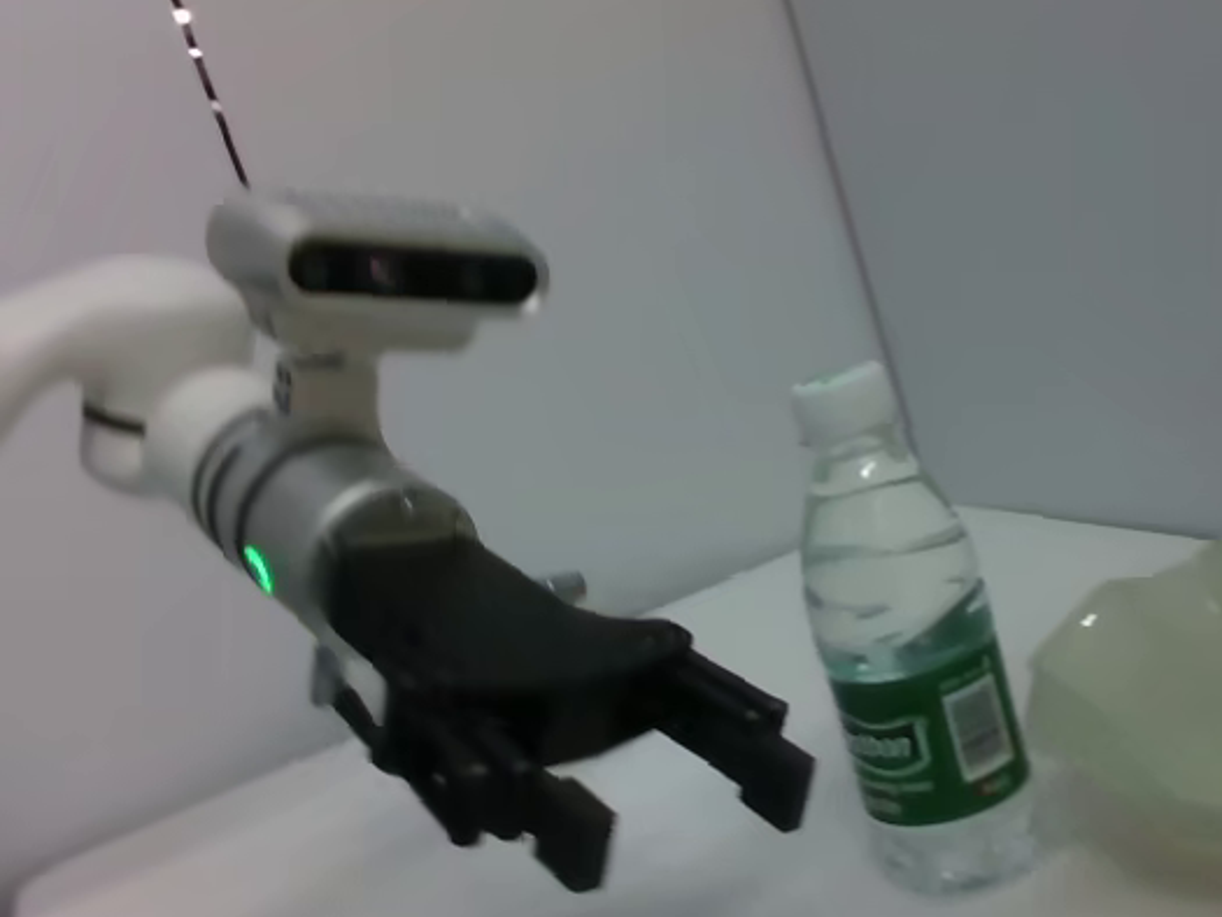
(1) Find the depth of the bottle at 913,655. (in cm) Roughly is fine. Format: JSON
Solution: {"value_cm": 45}
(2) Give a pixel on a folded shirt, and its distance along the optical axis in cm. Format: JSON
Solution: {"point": null, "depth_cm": null}
